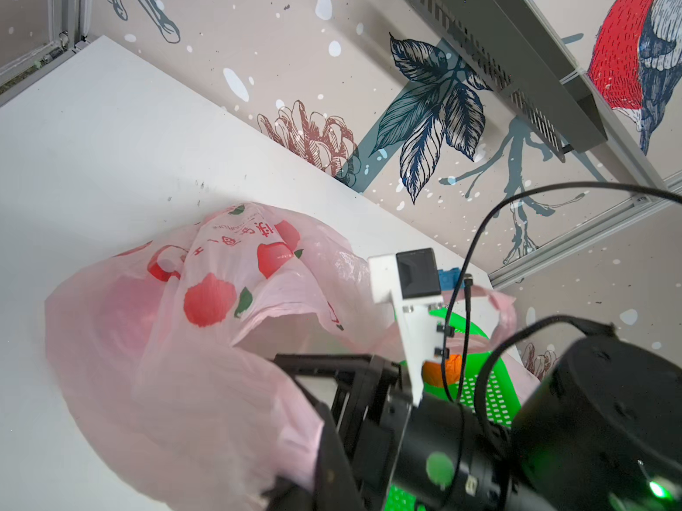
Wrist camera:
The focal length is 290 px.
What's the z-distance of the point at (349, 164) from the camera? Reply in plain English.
Around 70.8 centimeters.
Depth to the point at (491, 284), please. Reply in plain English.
I'd estimate 103.7 centimeters.
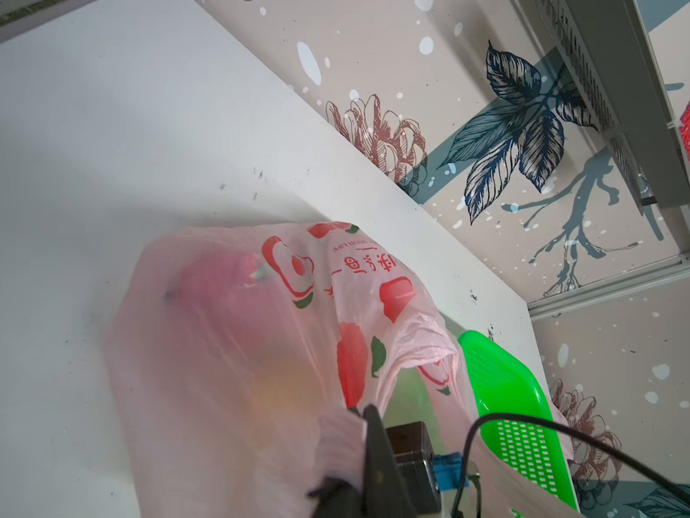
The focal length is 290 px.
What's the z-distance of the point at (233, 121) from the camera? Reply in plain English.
Around 40.7 centimeters.
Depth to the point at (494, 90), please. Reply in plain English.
I'd estimate 49.9 centimeters.
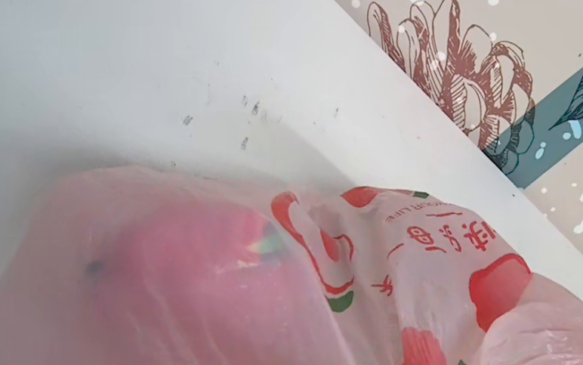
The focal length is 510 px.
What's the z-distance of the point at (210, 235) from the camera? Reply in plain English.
Around 22.3 centimeters.
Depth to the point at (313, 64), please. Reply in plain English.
I'd estimate 50.3 centimeters.
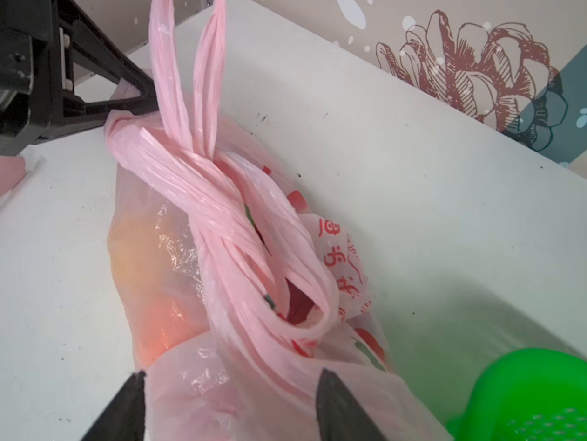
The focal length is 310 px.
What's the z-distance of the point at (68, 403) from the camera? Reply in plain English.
Around 23.5 centimeters.
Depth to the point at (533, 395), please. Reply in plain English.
I'd estimate 25.9 centimeters.
